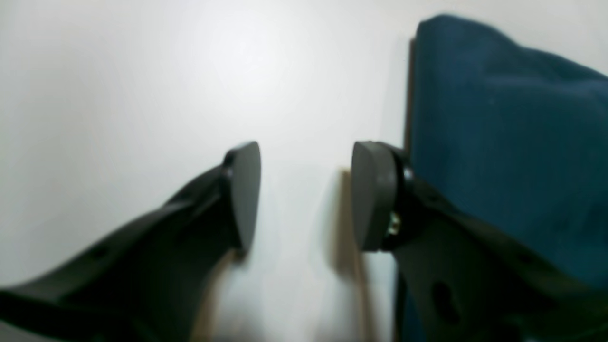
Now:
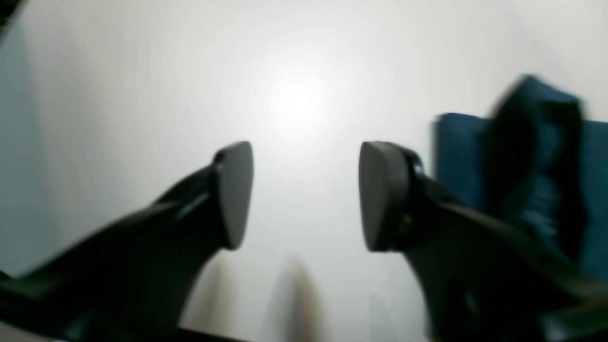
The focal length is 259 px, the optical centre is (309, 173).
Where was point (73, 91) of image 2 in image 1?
out of view
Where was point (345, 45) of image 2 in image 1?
out of view
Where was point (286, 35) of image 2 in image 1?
out of view
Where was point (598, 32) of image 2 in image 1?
out of view
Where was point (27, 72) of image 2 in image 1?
out of view
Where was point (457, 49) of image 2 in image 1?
out of view
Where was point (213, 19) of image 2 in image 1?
out of view
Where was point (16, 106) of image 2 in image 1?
out of view
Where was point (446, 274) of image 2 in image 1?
on the gripper
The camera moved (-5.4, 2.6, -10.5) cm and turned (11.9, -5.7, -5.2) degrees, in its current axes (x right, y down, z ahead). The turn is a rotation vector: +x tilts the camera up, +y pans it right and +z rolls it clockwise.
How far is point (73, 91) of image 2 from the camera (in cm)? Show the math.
Match in image 1: out of view, so can't triangulate
Depth ≈ 20.1 cm
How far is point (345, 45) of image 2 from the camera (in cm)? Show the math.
Match in image 1: out of view, so can't triangulate
Depth ≈ 24.4 cm
